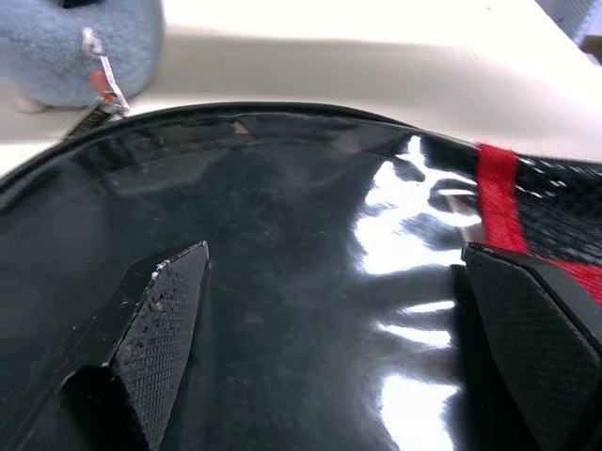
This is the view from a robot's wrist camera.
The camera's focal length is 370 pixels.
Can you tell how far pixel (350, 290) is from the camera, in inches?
About 4.0 inches.
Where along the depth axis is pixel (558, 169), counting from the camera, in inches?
About 4.8 inches.
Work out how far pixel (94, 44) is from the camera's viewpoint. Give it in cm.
About 14.9 centimeters.
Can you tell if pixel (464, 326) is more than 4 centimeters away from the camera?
Yes.
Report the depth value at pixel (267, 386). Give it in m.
About 0.086 meters.
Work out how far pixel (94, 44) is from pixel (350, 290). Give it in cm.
About 14.2 centimeters.
